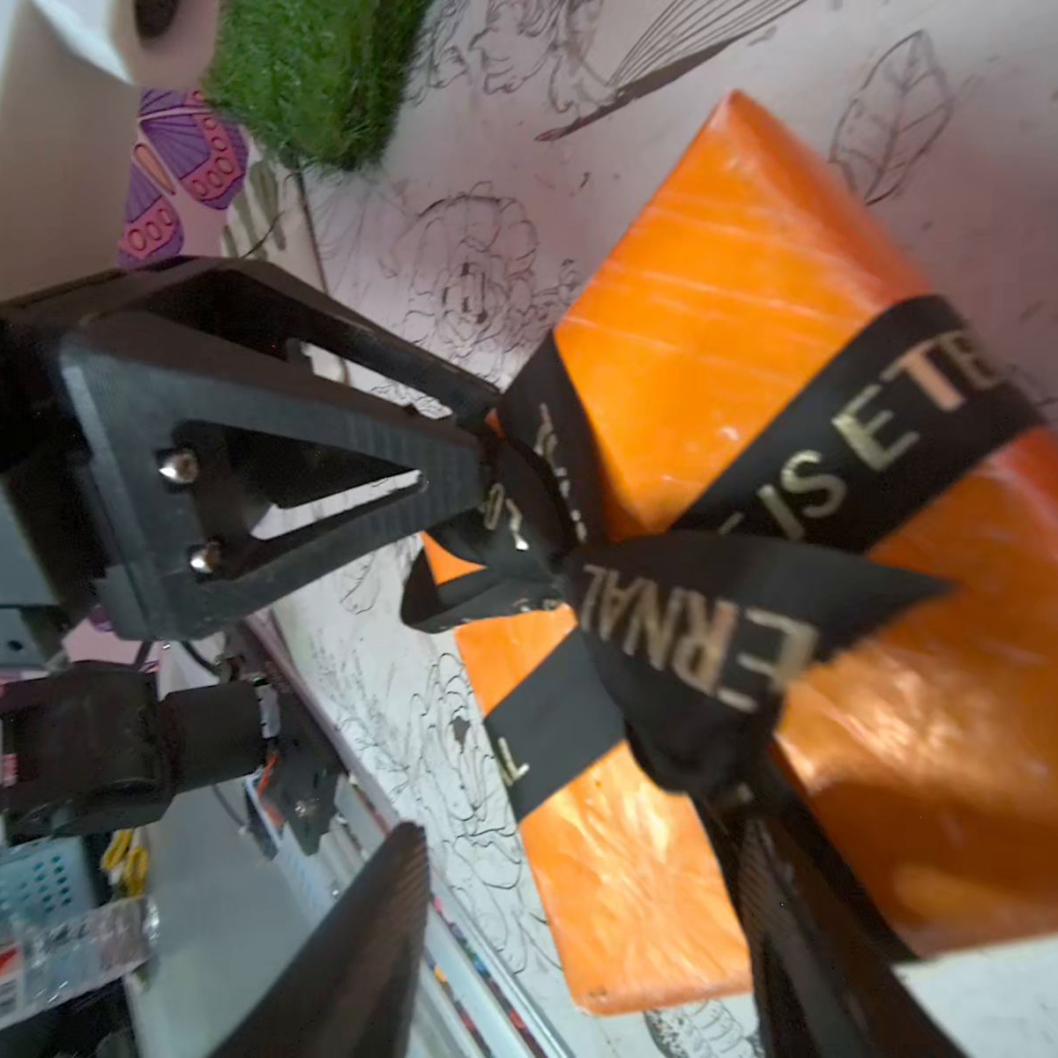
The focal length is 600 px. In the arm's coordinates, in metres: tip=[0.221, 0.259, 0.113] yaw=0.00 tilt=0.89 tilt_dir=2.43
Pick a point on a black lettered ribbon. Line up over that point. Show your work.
Black lettered ribbon: at (711, 607)
Where the gripper would land: (673, 811)
Offset right in the picture: about 0.019 m
Offset up in the picture: about 0.038 m
Picture right, in the arm's axes = (cos(yaw), sin(yaw)) = (cos(0.00), sin(0.00)) = (1.000, 0.000)
Picture up, in the arm's axes = (-sin(yaw), cos(yaw)) = (0.000, 1.000)
Move = offset right * picture right + offset up * picture up = 0.019 * (1.000, 0.000) + 0.038 * (0.000, 1.000) = (0.019, 0.038) m
New position = tip + move = (0.221, 0.259) + (0.019, 0.038) = (0.240, 0.297) m
Distance to move = sqrt(0.019^2 + 0.038^2) = 0.042 m
Lined up before moving (within 0.02 m)? 0.042 >= 0.02, so no
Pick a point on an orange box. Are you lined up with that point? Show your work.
Orange box: at (1057, 762)
Where the gripper would land: (673, 811)
Offset right in the picture: about 0.058 m
Offset up in the picture: about 0.022 m
Picture right, in the arm's axes = (cos(yaw), sin(yaw)) = (cos(0.00), sin(0.00)) = (1.000, 0.000)
Picture up, in the arm's axes = (-sin(yaw), cos(yaw)) = (0.000, 1.000)
Move = offset right * picture right + offset up * picture up = 0.058 * (1.000, 0.000) + 0.022 * (0.000, 1.000) = (0.058, 0.022) m
New position = tip + move = (0.221, 0.259) + (0.058, 0.022) = (0.279, 0.281) m
Distance to move = sqrt(0.058^2 + 0.022^2) = 0.062 m
Lined up (within 0.02 m)? 0.062 >= 0.02, so no
